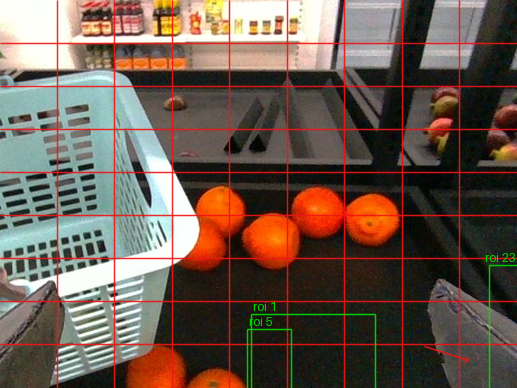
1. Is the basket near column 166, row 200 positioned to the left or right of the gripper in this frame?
left
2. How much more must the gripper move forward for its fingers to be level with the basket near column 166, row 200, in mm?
222
